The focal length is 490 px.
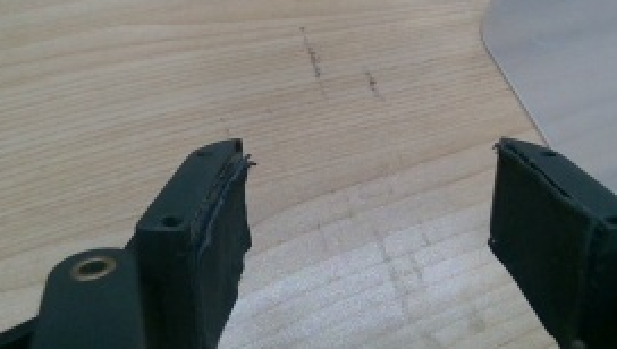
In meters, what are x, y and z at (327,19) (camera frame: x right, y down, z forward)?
(0.009, -0.072, 0.223)

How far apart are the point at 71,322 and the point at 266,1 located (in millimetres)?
197

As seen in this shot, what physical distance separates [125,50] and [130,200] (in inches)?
2.84

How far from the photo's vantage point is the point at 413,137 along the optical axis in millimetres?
196

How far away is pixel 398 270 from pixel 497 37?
4.35 inches

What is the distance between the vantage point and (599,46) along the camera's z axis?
153 millimetres

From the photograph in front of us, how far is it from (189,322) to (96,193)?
128mm

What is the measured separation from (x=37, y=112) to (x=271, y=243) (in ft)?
0.367

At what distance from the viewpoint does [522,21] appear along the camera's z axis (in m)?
0.187

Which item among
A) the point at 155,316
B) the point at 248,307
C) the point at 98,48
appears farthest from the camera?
the point at 98,48

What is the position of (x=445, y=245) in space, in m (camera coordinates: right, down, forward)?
(0.049, 0.025, 0.176)

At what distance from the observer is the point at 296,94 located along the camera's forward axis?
205mm

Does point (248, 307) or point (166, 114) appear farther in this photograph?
point (166, 114)

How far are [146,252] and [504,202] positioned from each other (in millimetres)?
70

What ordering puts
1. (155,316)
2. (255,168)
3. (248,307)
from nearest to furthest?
(155,316)
(248,307)
(255,168)

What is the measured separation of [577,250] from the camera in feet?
0.245

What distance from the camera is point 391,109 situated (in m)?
0.202

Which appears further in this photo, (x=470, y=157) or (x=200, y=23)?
(x=200, y=23)

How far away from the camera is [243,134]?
196 mm

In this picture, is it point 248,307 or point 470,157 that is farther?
point 470,157

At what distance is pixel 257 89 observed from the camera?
206 millimetres

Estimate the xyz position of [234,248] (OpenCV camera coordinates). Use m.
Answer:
(-0.014, 0.014, 0.093)

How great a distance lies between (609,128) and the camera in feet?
0.530
